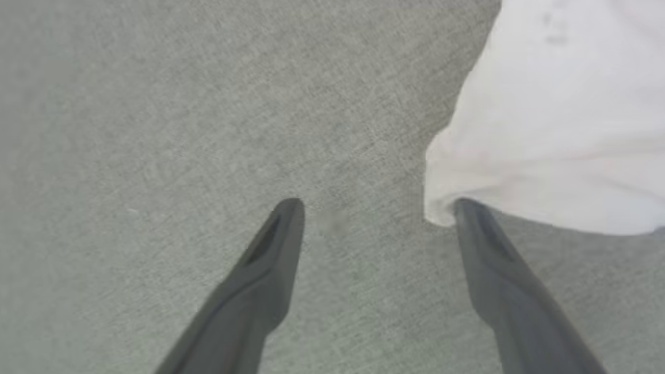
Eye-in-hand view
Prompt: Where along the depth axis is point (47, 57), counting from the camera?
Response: ~9 in

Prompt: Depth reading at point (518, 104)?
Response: ~5 in

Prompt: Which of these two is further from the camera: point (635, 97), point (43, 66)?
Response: point (43, 66)

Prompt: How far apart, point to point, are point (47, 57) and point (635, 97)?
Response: ~11 in

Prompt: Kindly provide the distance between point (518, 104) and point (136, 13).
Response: ~7 in

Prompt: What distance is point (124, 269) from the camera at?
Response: ~8 in

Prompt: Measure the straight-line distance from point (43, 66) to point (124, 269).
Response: ~5 in

